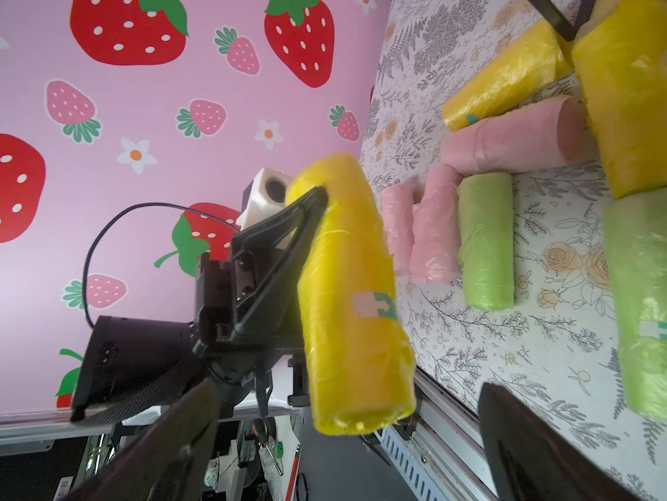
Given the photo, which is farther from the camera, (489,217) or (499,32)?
(499,32)

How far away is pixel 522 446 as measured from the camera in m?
0.071

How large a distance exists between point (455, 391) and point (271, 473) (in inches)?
28.93

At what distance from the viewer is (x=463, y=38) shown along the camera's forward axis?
1.364ft

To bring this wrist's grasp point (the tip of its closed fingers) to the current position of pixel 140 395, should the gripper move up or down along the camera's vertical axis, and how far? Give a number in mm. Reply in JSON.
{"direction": "down", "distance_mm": 41}

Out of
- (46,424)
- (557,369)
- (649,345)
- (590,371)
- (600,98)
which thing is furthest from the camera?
(46,424)

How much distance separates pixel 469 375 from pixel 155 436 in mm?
344

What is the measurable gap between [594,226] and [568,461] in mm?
264

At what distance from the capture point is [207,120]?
1.916ft

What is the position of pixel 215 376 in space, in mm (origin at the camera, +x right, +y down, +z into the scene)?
(-90, 90, 219)

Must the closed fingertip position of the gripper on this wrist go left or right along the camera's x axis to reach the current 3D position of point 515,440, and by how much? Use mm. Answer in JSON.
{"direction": "right", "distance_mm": 45}

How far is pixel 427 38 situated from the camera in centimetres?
49.6

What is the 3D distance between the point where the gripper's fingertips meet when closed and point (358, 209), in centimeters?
8.2

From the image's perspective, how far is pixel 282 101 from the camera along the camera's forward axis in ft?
2.087

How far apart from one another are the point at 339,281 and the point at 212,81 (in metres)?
0.616

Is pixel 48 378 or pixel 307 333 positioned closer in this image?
pixel 307 333

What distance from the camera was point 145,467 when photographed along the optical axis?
66 mm

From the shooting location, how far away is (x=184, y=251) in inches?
23.90

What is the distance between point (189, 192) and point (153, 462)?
60.5cm

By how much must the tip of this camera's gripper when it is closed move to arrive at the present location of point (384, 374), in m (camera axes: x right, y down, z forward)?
(0.015, -0.006, 0.008)

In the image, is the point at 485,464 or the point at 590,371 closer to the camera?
the point at 590,371

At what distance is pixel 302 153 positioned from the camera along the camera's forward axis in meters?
0.674

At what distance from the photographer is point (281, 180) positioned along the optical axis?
0.729ft

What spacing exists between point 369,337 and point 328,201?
6.8cm

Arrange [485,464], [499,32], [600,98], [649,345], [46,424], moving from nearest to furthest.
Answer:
1. [649,345]
2. [600,98]
3. [485,464]
4. [499,32]
5. [46,424]

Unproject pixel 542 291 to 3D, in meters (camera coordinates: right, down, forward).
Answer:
(0.209, 0.038, 0.271)

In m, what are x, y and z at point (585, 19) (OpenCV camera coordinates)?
(0.246, -0.209, 0.259)
